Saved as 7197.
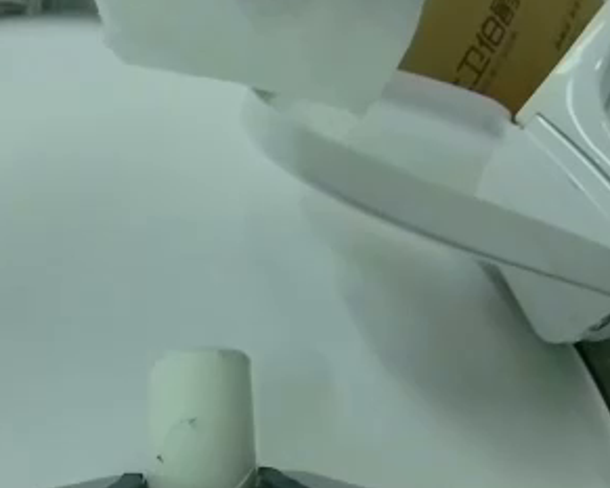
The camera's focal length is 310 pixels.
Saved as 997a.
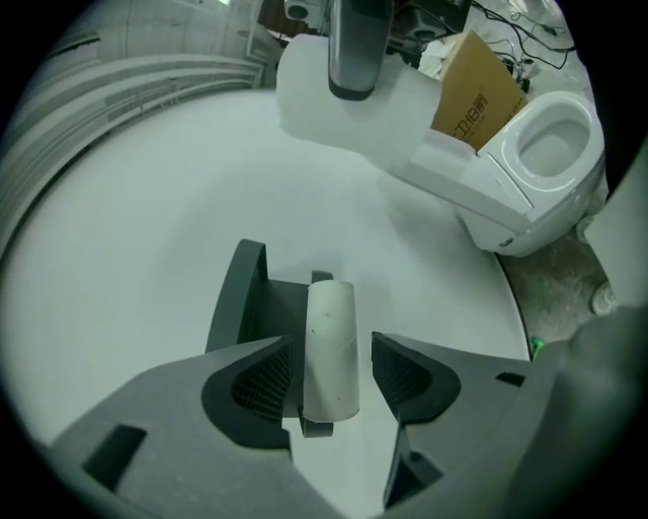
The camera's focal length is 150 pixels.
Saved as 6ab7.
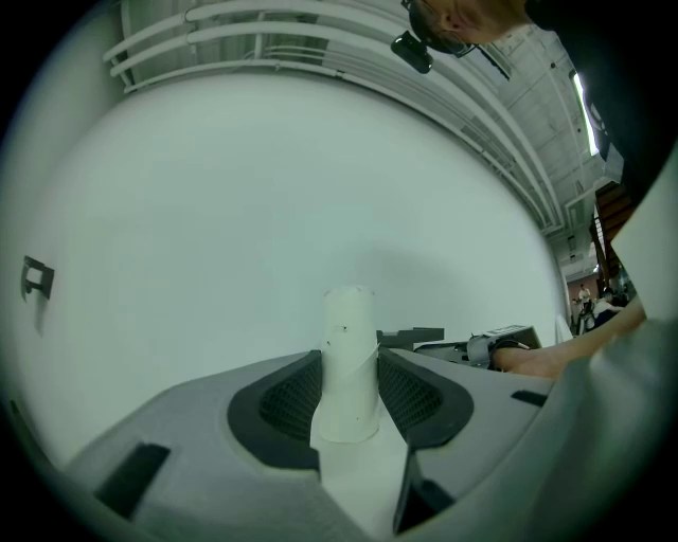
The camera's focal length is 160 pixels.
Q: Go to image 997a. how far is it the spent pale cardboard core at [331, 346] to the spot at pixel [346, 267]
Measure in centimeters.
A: Around 17.6cm.
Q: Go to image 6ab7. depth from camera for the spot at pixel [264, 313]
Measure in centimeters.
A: 25.6cm.
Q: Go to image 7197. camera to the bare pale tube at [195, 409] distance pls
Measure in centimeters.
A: Approximately 9.4cm.
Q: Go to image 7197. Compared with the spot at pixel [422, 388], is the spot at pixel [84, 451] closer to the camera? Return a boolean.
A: True
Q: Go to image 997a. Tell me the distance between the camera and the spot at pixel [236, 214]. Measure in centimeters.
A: Depth: 24.8cm.
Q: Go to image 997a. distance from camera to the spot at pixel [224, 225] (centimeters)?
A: Looks like 23.0cm.
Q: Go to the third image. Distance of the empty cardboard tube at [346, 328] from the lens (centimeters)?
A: It's 10.8cm away.
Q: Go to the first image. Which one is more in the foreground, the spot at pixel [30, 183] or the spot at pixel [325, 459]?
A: The spot at pixel [325, 459] is closer.
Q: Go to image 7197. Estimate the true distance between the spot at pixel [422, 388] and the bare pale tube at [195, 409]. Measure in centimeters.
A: Looks like 26.3cm.
